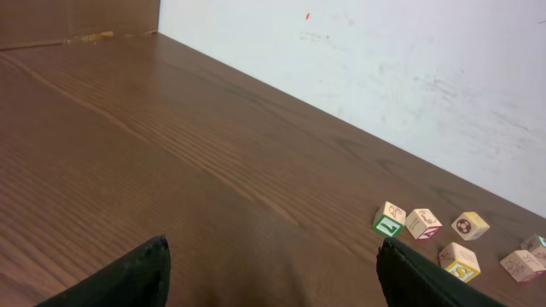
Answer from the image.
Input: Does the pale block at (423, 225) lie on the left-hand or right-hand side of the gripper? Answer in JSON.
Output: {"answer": "right"}
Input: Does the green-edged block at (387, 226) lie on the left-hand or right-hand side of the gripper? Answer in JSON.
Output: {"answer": "right"}
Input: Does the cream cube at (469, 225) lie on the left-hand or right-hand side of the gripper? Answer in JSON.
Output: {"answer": "right"}
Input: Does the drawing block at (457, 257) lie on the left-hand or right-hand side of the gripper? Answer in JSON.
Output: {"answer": "right"}
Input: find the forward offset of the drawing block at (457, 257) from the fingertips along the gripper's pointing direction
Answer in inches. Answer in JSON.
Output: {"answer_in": 7}
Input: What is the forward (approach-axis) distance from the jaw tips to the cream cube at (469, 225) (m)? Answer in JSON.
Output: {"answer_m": 0.25}
